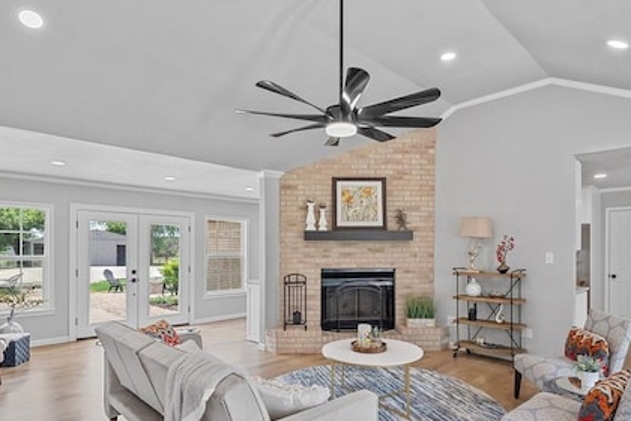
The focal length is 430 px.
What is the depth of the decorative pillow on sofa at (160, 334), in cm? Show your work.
Endpoints: (143, 326), (179, 344)
True size ≈ 31.3 cm
Size in the image = sqrt((179 - 143)^2 + (344 - 326)^2) = 40 px
Depth = focal length * true size / size in the image = 430 * 31.3 / 40 = 336.5 cm
